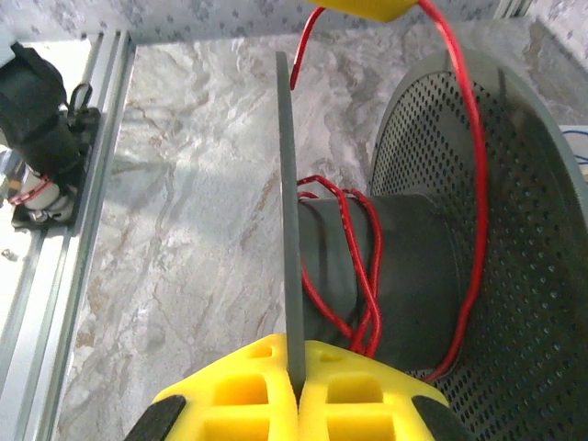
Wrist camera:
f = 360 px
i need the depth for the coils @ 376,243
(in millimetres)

about 146 mm

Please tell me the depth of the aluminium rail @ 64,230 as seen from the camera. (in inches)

about 16.3 in

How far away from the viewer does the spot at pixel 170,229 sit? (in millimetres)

about 412 mm

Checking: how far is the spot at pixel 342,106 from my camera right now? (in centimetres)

about 52.2 cm

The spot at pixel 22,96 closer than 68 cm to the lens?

yep

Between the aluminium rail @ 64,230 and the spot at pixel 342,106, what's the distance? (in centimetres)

about 39.6 cm

